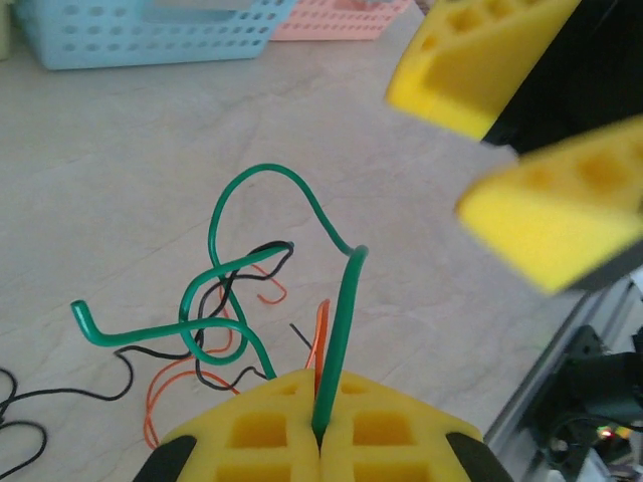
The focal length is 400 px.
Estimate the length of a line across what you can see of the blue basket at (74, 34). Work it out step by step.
Real size ≈ 19.1 cm
Opposite edges: (26, 34), (271, 34)
Apparent size = 271 - 26 = 245 px
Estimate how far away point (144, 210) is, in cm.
26.8
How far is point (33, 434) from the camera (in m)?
0.19
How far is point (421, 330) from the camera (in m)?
0.35
